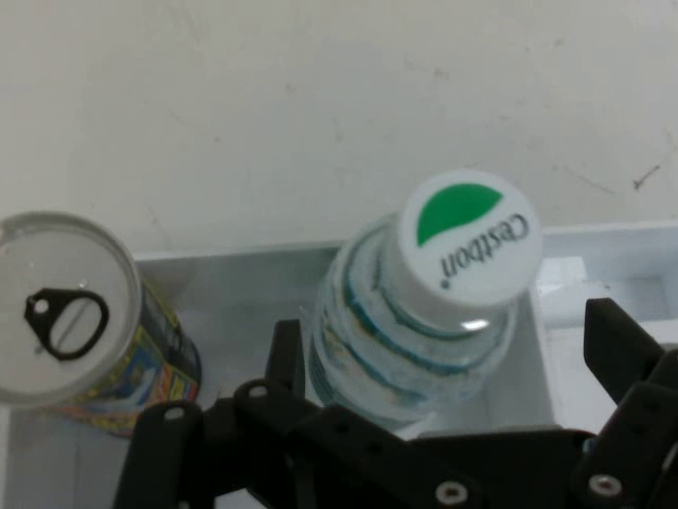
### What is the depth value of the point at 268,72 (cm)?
34.0 cm.

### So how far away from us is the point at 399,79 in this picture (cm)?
34.3 cm.

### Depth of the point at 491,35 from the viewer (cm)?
35.5 cm.

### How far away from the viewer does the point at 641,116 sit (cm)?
34.3 cm.

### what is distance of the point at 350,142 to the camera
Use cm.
32.9 cm.

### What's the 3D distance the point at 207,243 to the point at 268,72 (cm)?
10.0 cm.

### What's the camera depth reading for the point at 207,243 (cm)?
30.6 cm.

